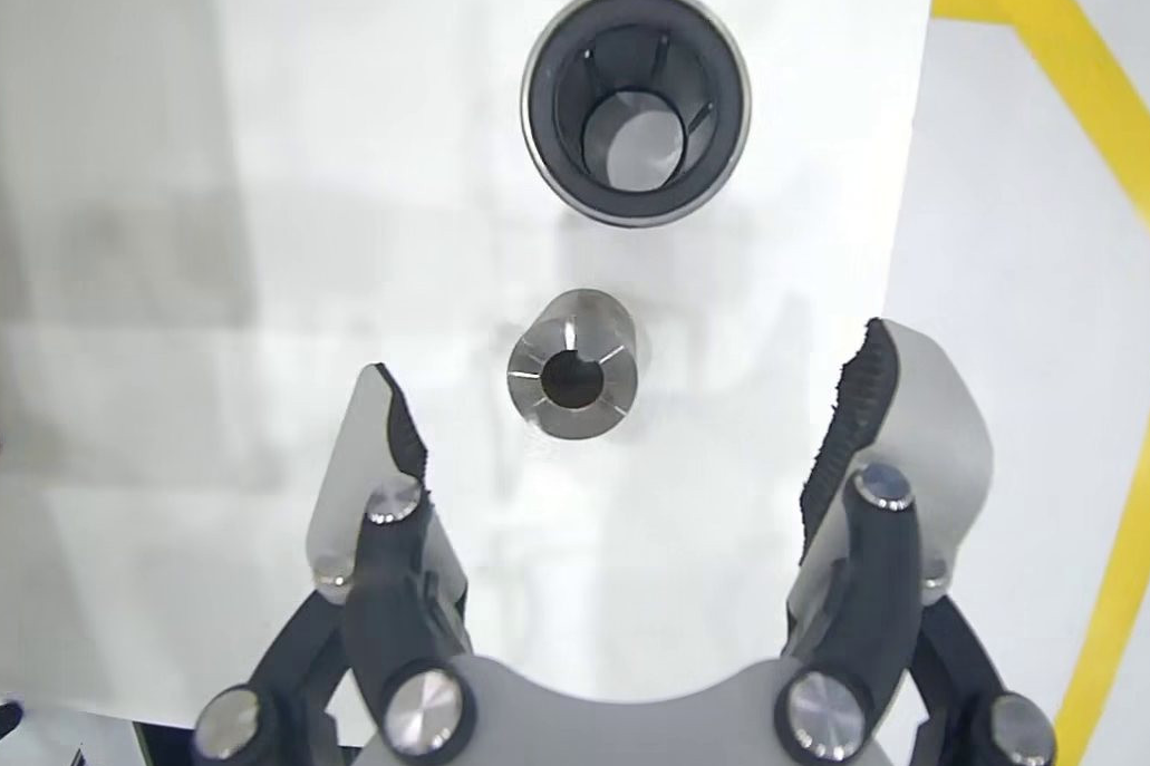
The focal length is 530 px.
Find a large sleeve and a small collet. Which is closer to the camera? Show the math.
Large sleeve: at (637, 105), depth ≈ 17.8 cm
Small collet: at (568, 380), depth ≈ 15.4 cm
Compare the depths: 15.4 < 17.8
Closer to the camera: small collet
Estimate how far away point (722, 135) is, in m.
0.118
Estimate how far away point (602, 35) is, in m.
0.112
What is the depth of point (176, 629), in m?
0.233
